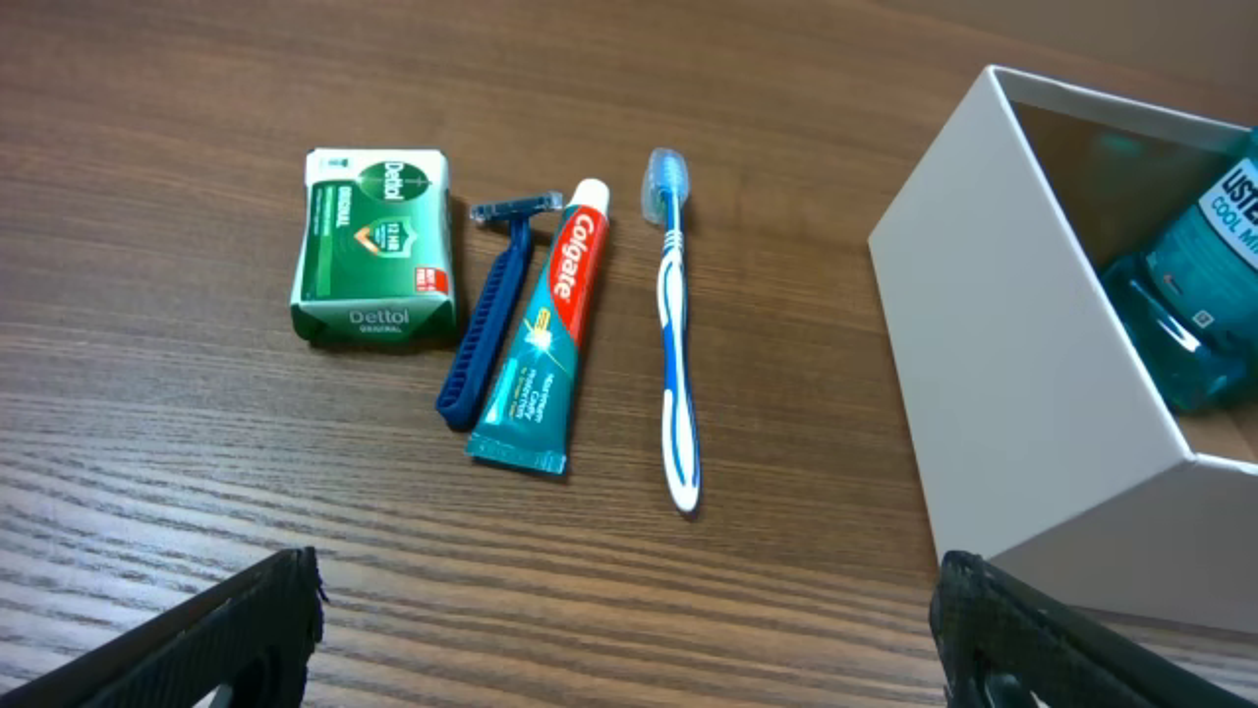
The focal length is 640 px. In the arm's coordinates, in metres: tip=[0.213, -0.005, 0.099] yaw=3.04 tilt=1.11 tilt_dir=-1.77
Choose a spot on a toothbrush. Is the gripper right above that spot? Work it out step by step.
Toothbrush: pixel (665, 183)
Spot straight below the gripper: (549, 704)
Gap right in the image ≈ 0.035 m
Gap up in the image ≈ 0.219 m
Image right, in the arm's axes = (cos(yaw), sin(yaw)) = (cos(3.04), sin(3.04)) = (-0.995, 0.101)
Image up, in the arm's axes = (-sin(yaw), cos(yaw)) = (-0.101, -0.995)
Move = gap right × image right + gap up × image up = 0.035 × (-0.995, 0.101) + 0.219 × (-0.101, -0.995) = (-0.057, -0.214) m
New position = tip + move = (0.213, -0.005) + (-0.057, -0.214) = (0.156, -0.219) m
Distance to move = √((-0.057)² + (-0.214)²) = 0.221 m
Lined up (within 0.02 m)? 0.221 ≥ 0.02, so no
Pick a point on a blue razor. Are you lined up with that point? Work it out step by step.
Blue razor: pixel (460, 396)
Spot straight below the gripper: (549, 704)
Gap right in the image ≈ -0.041 m
Gap up in the image ≈ 0.095 m
Image right, in the arm's axes = (cos(yaw), sin(yaw)) = (cos(3.04), sin(3.04)) = (-0.995, 0.101)
Image up, in the arm's axes = (-sin(yaw), cos(yaw)) = (-0.101, -0.995)
Move = gap right × image right + gap up × image up = -0.041 × (-0.995, 0.101) + 0.095 × (-0.101, -0.995) = (0.031, -0.099) m
New position = tip + move = (0.213, -0.005) + (0.031, -0.099) = (0.244, -0.104) m
Distance to move = √(0.031² + (-0.099)²) = 0.104 m
Lined up (within 0.02 m)? 0.104 ≥ 0.02, so no
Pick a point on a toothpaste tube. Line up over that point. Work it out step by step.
Toothpaste tube: pixel (521, 429)
Spot straight below the gripper: (549, 704)
Gap right in the image ≈ -0.018 m
Gap up in the image ≈ 0.086 m
Image right, in the arm's axes = (cos(yaw), sin(yaw)) = (cos(3.04), sin(3.04)) = (-0.995, 0.101)
Image up, in the arm's axes = (-sin(yaw), cos(yaw)) = (-0.101, -0.995)
Move = gap right × image right + gap up × image up = -0.018 × (-0.995, 0.101) + 0.086 × (-0.101, -0.995) = (0.009, -0.087) m
New position = tip + move = (0.213, -0.005) + (0.009, -0.087) = (0.222, -0.092) m
Distance to move = √(0.009² + (-0.087)²) = 0.087 m
Lined up to begin with (within 0.02 m)? 0.087 ≥ 0.02, so no
